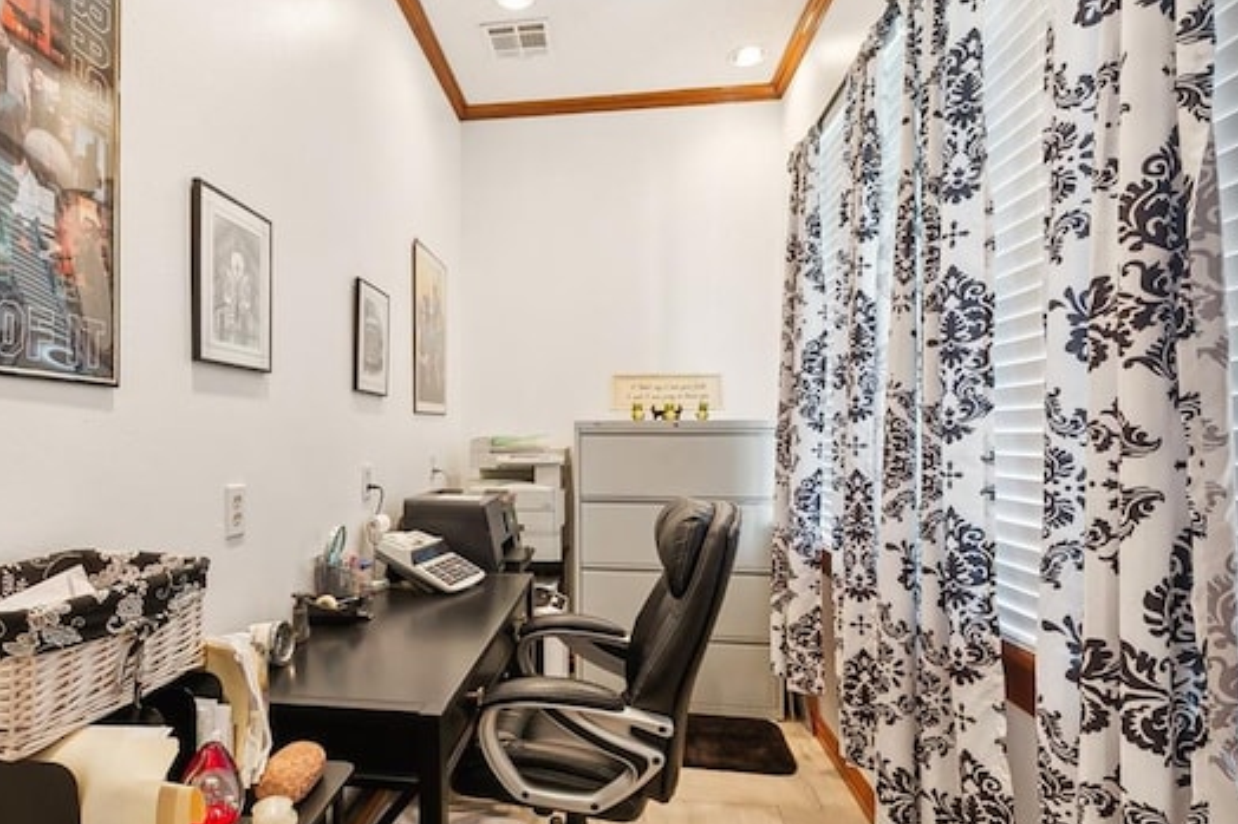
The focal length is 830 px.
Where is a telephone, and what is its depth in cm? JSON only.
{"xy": [428, 560], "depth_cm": 190.6}
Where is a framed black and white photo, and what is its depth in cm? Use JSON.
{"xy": [230, 282], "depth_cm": 138.4}
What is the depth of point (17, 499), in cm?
99.5
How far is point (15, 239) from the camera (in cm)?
98.4
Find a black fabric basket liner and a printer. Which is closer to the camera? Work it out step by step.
Black fabric basket liner: pixel (27, 629), depth ≈ 78.8 cm
Printer: pixel (471, 527), depth ≈ 204.6 cm
Compare the depths: 78.8 < 204.6
Closer to the camera: black fabric basket liner
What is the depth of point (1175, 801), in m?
0.939
